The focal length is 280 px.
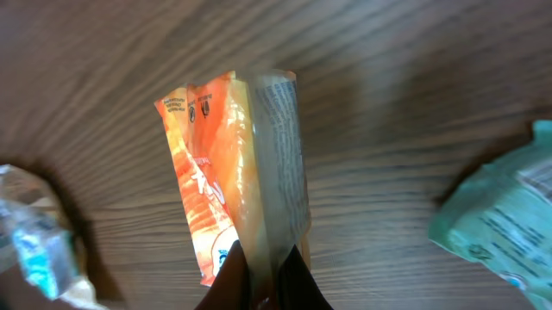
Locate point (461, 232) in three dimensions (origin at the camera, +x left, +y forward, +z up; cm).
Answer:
(-9.6, 14.1, -4.0)

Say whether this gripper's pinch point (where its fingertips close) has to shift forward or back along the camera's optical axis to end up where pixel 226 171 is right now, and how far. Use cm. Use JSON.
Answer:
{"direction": "back", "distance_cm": 1.9}

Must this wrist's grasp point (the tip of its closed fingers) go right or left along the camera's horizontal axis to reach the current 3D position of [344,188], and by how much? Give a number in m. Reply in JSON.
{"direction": "right", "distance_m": 0.046}

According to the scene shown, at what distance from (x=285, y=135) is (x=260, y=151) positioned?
0.013 m

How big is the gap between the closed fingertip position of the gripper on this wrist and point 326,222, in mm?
109

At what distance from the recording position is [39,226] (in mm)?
281

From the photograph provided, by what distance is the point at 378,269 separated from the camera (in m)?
0.193

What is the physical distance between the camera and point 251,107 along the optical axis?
73mm

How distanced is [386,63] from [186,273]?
0.260m

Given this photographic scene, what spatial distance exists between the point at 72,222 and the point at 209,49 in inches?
11.37

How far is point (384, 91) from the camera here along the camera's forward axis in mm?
152

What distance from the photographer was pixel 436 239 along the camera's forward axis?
154 millimetres

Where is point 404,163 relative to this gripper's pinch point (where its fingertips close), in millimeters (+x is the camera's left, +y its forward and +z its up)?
(-76, 67, 29)

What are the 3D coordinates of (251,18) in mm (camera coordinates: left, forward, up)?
(13, 165, 80)

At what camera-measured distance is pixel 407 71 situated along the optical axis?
144 millimetres

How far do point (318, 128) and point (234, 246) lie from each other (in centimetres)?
10.5

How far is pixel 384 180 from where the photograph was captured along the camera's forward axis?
169 millimetres

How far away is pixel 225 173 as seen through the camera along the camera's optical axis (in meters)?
0.076

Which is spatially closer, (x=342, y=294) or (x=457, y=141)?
(x=457, y=141)

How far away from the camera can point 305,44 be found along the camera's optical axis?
15.8 cm

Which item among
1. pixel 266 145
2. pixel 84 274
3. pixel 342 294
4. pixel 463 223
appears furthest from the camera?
pixel 84 274

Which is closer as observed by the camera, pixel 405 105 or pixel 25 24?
pixel 405 105

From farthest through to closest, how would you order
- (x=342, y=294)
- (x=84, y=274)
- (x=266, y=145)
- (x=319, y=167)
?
(x=84, y=274)
(x=342, y=294)
(x=319, y=167)
(x=266, y=145)

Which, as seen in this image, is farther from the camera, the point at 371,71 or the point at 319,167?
the point at 319,167

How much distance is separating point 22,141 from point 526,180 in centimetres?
43.4

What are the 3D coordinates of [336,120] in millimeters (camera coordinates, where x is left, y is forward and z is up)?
(-38, 167, 19)

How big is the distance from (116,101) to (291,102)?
0.199 m
